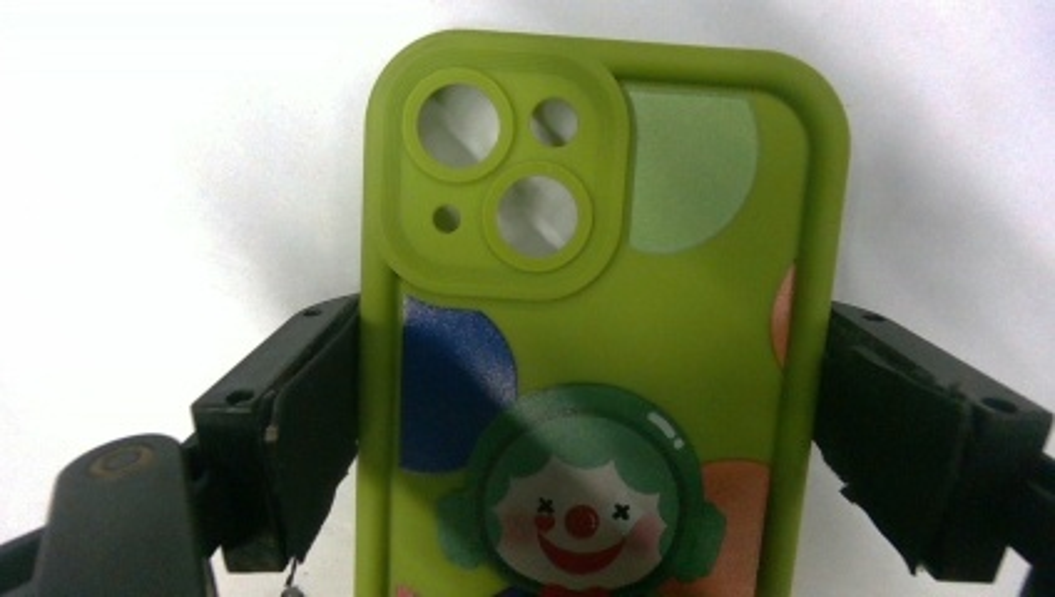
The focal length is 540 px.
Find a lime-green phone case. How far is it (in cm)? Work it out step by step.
Position in the image: (598, 337)
Endpoints: (362, 312), (828, 321)
Size in pixels = √((828 - 362)² + (321 - 312)²) = 466 px
Physical size ≈ 6.9 cm
Distance from the camera = focal length × physical size / size in pixels = 540 × 6.9 / 466 = 8.0 cm
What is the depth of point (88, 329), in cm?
10.2
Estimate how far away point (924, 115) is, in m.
0.094
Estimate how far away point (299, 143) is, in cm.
9.6
